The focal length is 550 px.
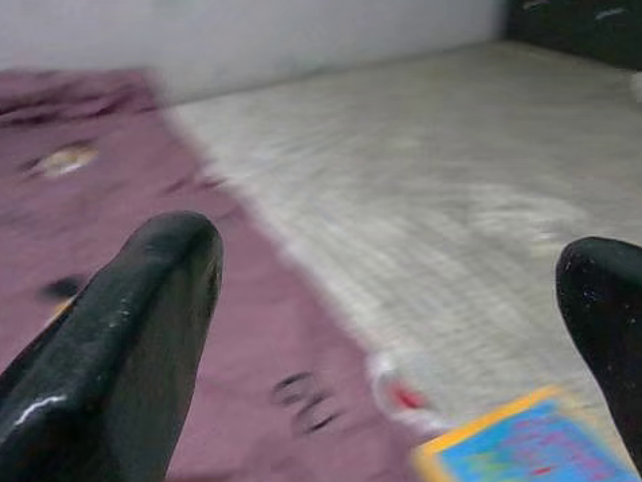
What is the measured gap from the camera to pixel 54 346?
6.4 centimetres

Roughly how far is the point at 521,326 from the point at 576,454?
0.178 metres

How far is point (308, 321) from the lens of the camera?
0.653 meters

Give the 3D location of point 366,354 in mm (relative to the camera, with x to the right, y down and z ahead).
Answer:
(50, 123, 602)

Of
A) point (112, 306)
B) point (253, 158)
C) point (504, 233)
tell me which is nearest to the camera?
point (112, 306)

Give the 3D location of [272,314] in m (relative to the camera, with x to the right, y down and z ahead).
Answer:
(-0.057, 0.087, 0.669)

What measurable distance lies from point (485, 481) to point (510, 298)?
276 mm

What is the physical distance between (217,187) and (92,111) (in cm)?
43.1

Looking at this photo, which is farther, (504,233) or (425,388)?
(504,233)

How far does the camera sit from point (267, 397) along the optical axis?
1.840ft

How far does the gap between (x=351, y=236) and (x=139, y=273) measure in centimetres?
75.9

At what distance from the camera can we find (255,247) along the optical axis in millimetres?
799

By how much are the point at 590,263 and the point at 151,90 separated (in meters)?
1.264

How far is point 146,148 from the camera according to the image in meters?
1.065

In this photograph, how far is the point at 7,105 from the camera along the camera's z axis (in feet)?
3.697

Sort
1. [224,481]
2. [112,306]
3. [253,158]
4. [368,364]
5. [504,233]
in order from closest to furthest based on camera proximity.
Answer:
[112,306], [224,481], [368,364], [504,233], [253,158]

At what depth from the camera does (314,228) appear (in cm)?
85.5

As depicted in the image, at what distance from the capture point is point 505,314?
26.29 inches

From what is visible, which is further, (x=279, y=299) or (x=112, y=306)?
(x=279, y=299)

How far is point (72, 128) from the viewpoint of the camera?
3.748ft

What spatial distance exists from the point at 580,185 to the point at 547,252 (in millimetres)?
238

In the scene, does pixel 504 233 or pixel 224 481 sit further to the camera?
pixel 504 233

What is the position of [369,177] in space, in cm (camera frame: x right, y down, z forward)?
(8.8, -11.6, 99.0)
